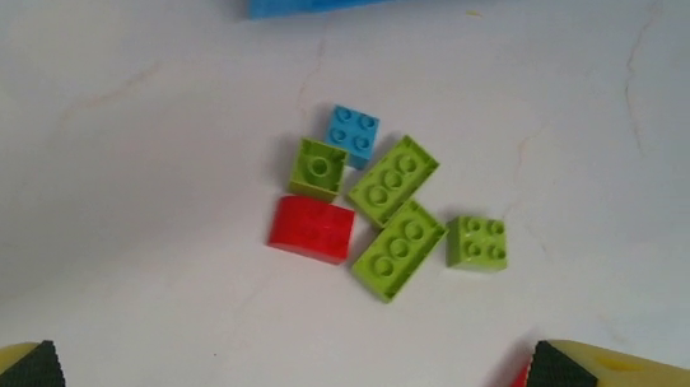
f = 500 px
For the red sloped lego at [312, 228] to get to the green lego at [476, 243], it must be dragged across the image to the right.
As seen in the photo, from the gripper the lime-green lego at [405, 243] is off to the right.
